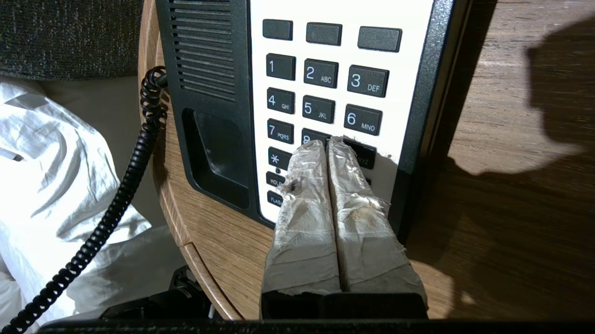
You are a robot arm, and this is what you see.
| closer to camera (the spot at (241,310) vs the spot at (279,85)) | spot at (279,85) |
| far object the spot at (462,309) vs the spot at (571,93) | spot at (462,309) |
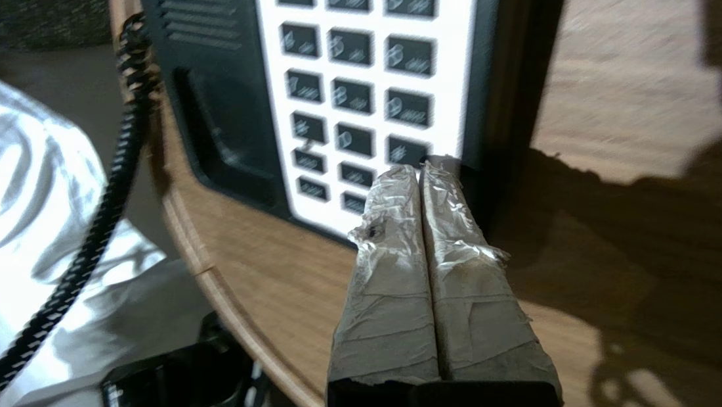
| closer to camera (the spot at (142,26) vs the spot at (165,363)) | spot at (142,26) |
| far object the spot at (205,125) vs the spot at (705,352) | spot at (205,125) |
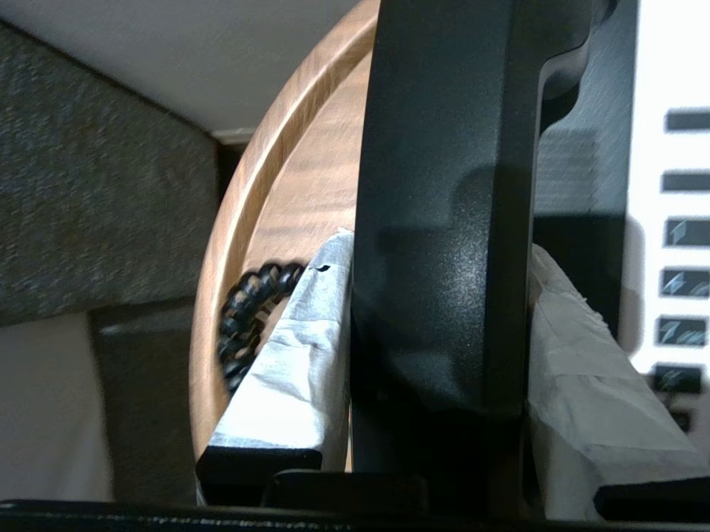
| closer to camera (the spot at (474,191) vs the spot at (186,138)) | spot at (474,191) |
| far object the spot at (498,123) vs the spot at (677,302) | spot at (677,302) |
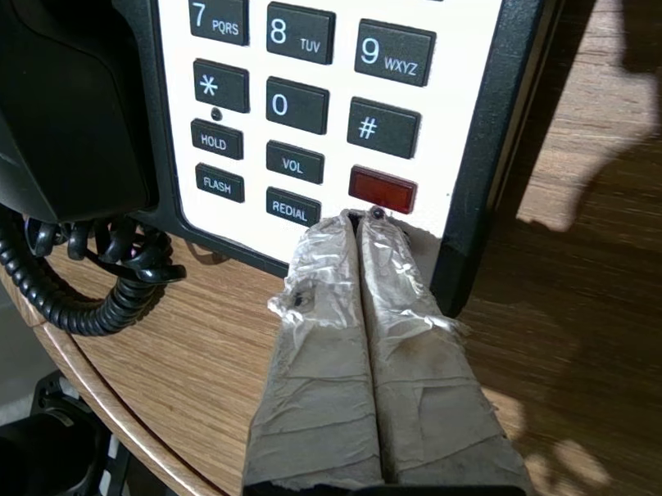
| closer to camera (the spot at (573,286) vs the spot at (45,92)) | spot at (45,92) |
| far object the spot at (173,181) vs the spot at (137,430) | spot at (137,430) |
